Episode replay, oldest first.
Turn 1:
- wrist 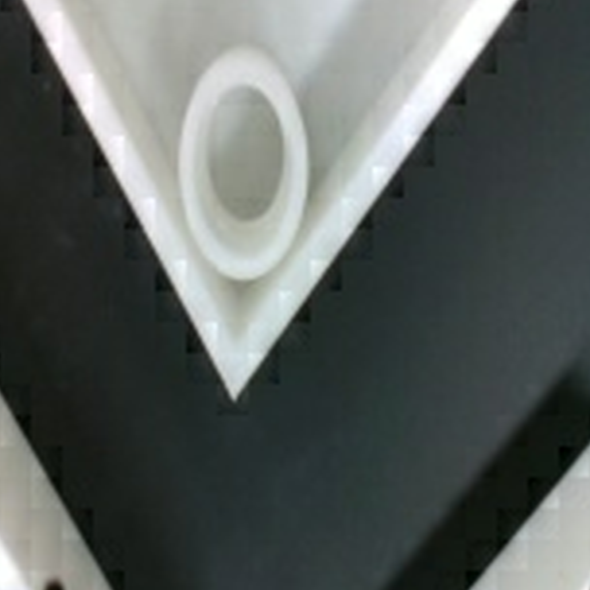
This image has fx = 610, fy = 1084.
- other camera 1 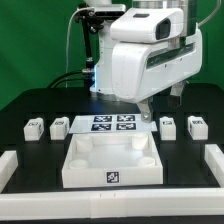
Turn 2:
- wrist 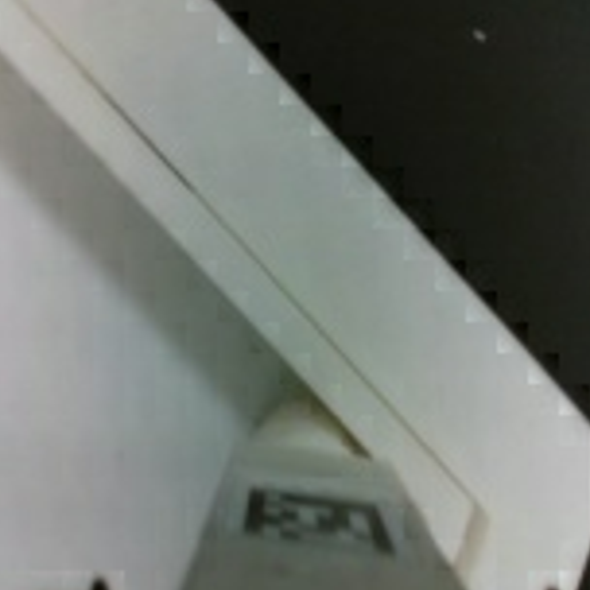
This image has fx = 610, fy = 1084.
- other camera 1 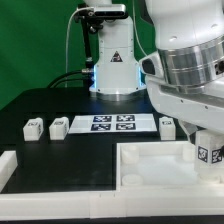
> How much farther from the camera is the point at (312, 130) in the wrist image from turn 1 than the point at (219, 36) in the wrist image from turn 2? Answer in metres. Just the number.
0.059
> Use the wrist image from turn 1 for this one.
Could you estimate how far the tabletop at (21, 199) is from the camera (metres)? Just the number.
0.181
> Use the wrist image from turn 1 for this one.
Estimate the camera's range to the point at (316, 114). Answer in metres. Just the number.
0.180
